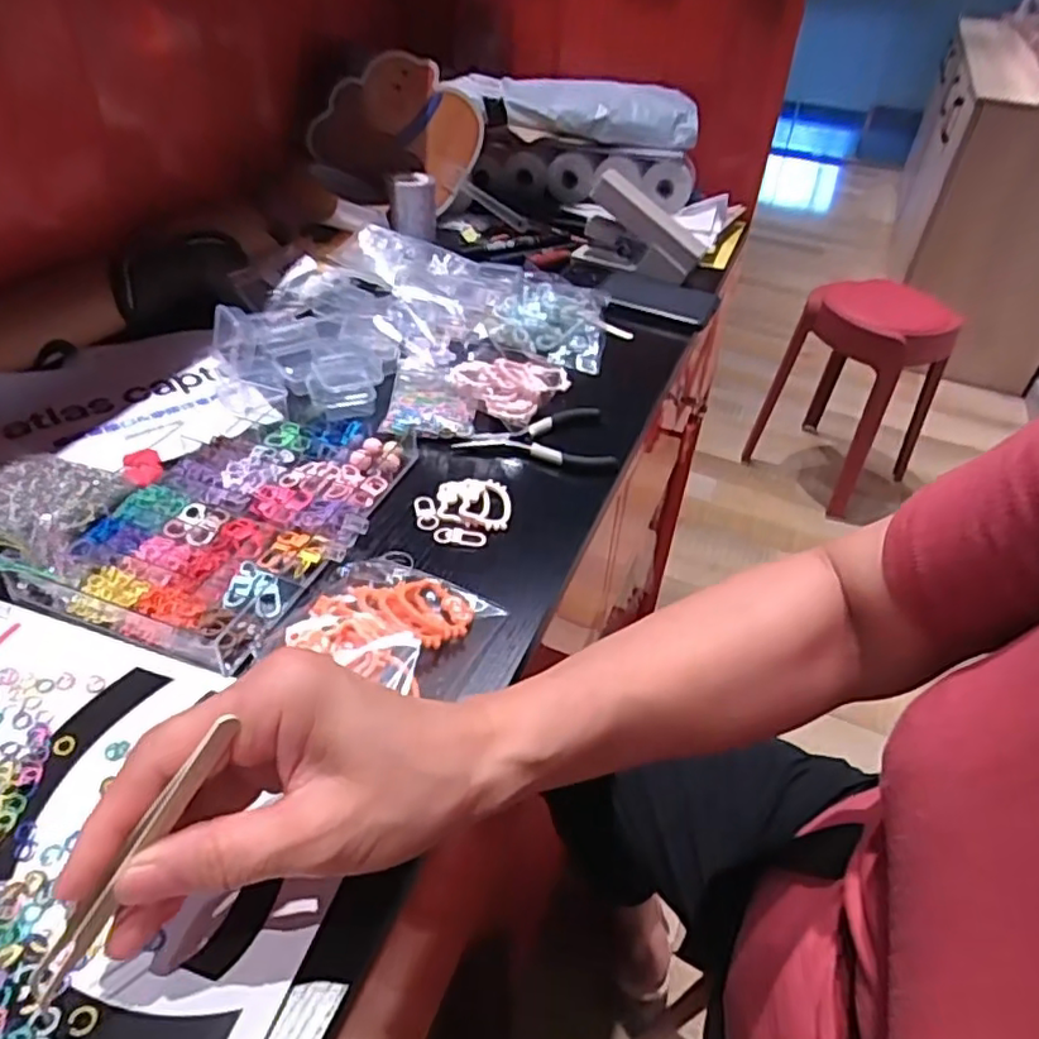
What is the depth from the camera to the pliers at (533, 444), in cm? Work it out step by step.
Opposite edges: (450, 444), (618, 465)
Actual size parallel to the image plane ≈ 12.1 cm
Size in the image = √((618 - 450)² + (465 - 444)²) = 169 px
Focal length ≈ 730 px
Distance = focal length · actual size / size in the image = 730 · 12.1 / 169 = 52.3 cm
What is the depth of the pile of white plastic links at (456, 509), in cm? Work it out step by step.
Opposite edges: (412, 512), (512, 512)
Actual size parallel to the image plane ≈ 6.4 cm
Size in the image = 512 - 412 = 100 px
Distance = focal length · actual size / size in the image = 730 · 6.4 / 100 = 46.7 cm
